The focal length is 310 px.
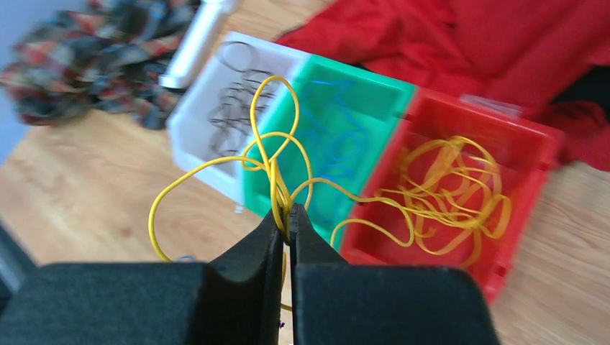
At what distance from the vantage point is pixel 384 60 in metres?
0.38

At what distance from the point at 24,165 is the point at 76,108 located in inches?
5.72

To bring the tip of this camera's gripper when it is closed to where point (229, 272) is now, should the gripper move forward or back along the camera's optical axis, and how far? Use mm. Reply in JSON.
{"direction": "back", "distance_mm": 79}

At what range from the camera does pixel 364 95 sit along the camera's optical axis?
0.34m

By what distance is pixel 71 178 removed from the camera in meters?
0.50

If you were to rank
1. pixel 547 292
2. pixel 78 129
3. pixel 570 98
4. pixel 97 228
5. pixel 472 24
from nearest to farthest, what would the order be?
pixel 570 98
pixel 547 292
pixel 472 24
pixel 97 228
pixel 78 129

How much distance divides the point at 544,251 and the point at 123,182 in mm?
527

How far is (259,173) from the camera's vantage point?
0.33 metres

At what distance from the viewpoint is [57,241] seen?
461 millimetres

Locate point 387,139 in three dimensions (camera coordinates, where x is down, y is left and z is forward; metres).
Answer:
(-0.029, -0.077, 0.280)

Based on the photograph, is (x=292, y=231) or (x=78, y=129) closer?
(x=292, y=231)

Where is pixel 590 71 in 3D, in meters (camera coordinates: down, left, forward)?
(-0.066, -0.193, 0.205)

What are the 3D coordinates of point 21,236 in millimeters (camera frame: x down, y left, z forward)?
(104, 445, 486)

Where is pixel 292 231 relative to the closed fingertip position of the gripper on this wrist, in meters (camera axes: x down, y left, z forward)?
(0.001, -0.003, -0.045)

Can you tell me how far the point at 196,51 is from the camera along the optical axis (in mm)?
479

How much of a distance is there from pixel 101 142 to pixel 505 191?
0.57 meters

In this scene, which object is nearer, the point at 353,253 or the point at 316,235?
the point at 316,235

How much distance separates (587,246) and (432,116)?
179 mm

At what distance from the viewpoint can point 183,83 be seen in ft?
1.54

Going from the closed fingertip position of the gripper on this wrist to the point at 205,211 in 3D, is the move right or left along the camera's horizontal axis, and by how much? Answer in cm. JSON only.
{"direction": "left", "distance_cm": 12.0}

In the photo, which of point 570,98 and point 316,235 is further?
point 570,98

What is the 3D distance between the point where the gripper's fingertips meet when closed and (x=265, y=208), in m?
0.19

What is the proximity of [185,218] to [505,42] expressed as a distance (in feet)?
1.31

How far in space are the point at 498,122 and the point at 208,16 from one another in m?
0.45

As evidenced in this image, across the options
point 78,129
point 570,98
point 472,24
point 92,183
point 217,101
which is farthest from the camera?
point 78,129

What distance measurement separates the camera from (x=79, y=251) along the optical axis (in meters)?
0.44

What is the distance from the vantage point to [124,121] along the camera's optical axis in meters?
0.51
